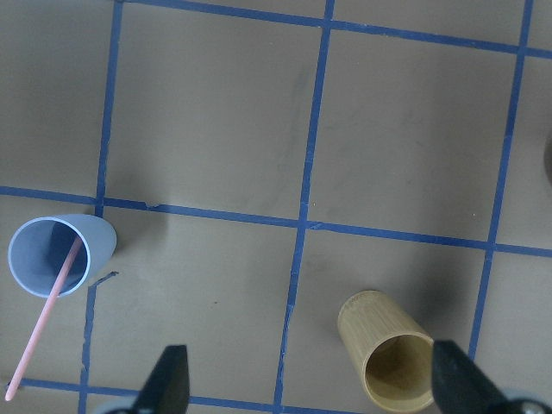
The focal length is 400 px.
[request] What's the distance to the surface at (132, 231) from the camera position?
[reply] 48.6 centimeters
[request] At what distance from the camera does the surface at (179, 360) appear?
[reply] 13.4 centimeters
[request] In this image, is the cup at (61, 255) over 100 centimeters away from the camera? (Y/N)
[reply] N
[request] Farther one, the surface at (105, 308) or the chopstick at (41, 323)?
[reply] the surface at (105, 308)
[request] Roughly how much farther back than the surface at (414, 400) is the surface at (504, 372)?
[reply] 12.4 centimeters
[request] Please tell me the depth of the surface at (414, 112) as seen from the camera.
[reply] 47.9 centimeters
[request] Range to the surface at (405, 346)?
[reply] 46.4 centimeters
